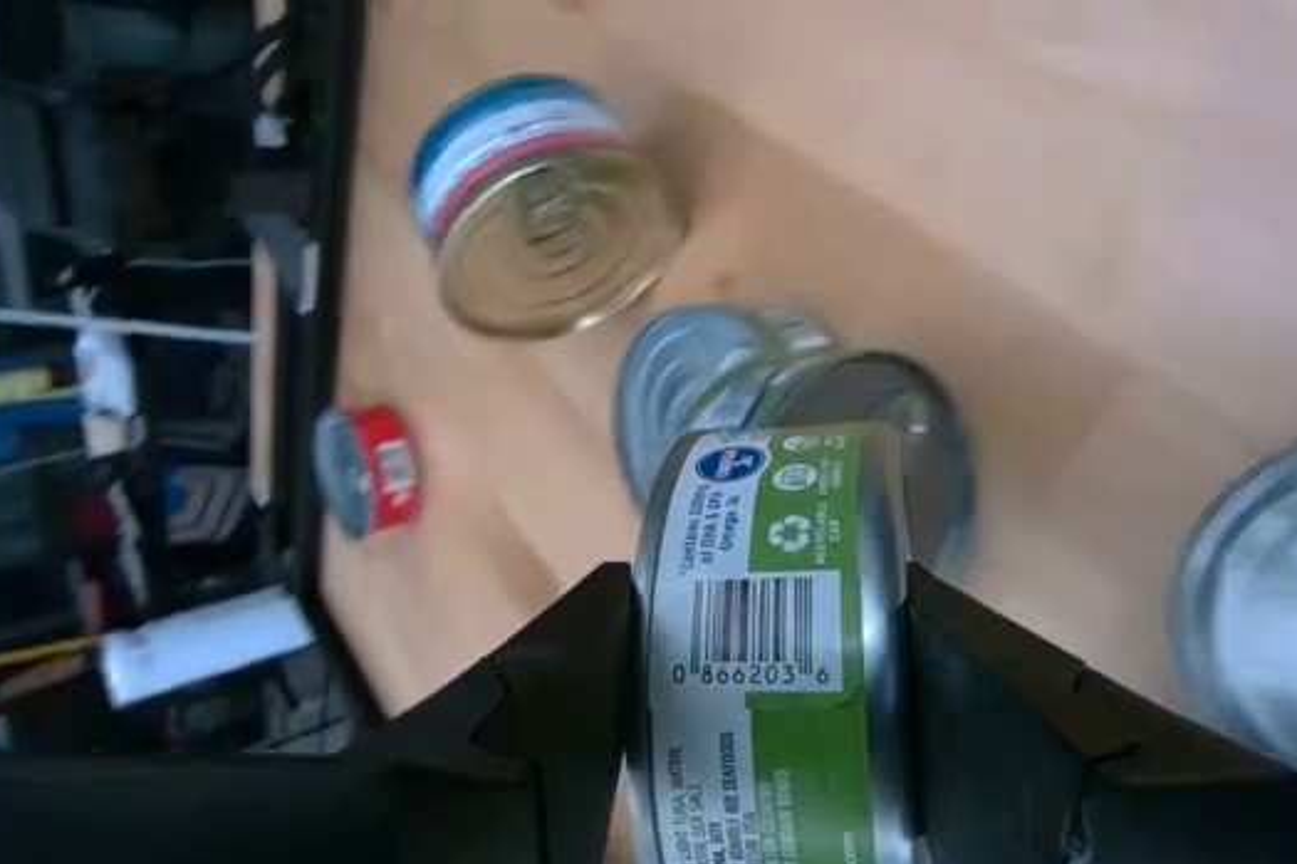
Width-wise, the top tin seen at (540, 201) comes in at 7.1cm.
From the lens, the top tin seen at (540, 201) is about 25.3cm away.
The estimated distance from the silver-lidded tin seen at (766, 756) to the top tin seen at (540, 201) is 20.6cm.
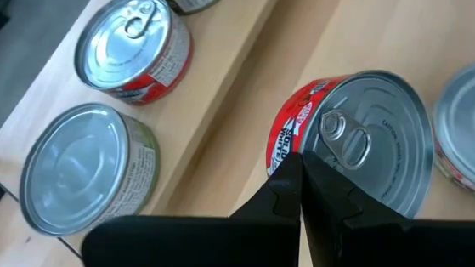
Width-wise, the red-labelled can seen at (133, 56) comes in at 7.7cm.
From the lens, the red-labelled can seen at (133, 56) is about 19.5cm away.
The estimated distance from the red-labelled can seen at (133, 56) to the tin seen at (92, 167) is 8.0cm.
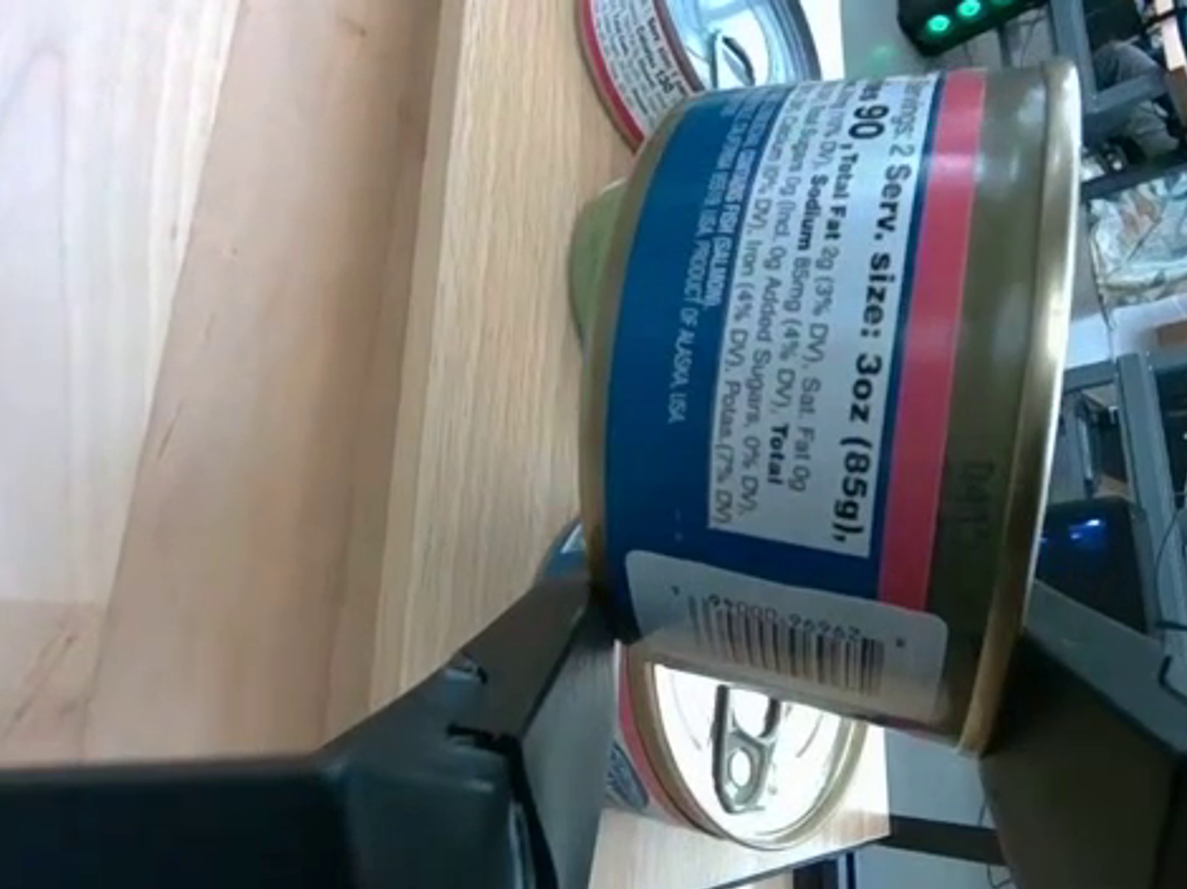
Width-wise, the tin seen at (824, 291) comes in at 4.6cm.
From the lens, the tin seen at (824, 291) is about 7.6cm away.
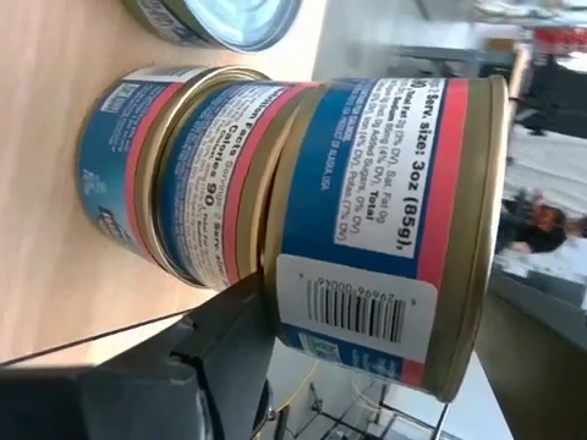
From the lens, the tin seen at (383, 213) is about 8.5cm away.
